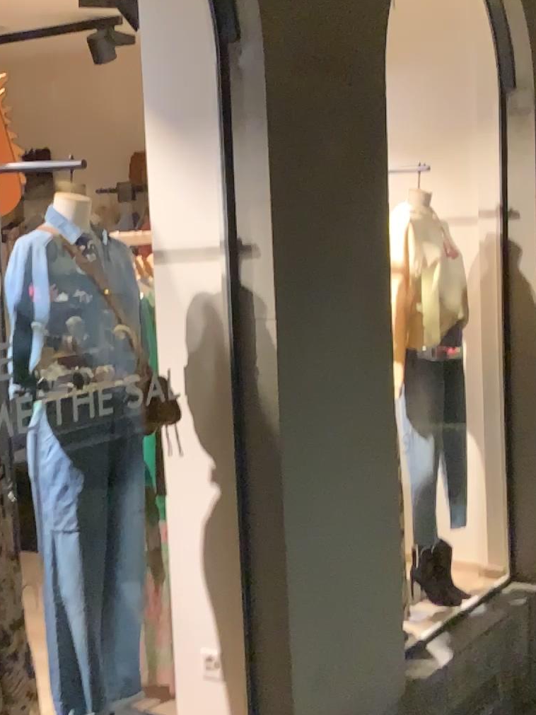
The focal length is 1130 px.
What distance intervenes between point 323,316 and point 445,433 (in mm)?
1814

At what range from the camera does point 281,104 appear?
10.2 feet

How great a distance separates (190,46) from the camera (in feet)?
10.2

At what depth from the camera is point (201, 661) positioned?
3.37 metres

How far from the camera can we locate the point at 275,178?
10.2 feet

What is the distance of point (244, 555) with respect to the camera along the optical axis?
322 centimetres

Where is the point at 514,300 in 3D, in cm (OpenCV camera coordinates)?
(103, -24, 477)

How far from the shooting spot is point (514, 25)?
14.6 feet

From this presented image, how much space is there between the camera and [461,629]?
4135mm

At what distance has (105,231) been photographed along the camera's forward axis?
301cm

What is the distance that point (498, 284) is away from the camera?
4.79 meters

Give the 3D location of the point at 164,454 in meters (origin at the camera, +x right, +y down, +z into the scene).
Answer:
(-0.30, 0.28, 3.23)

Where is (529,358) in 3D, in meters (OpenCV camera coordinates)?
(1.09, 0.01, 4.77)

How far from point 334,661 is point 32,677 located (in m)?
1.02
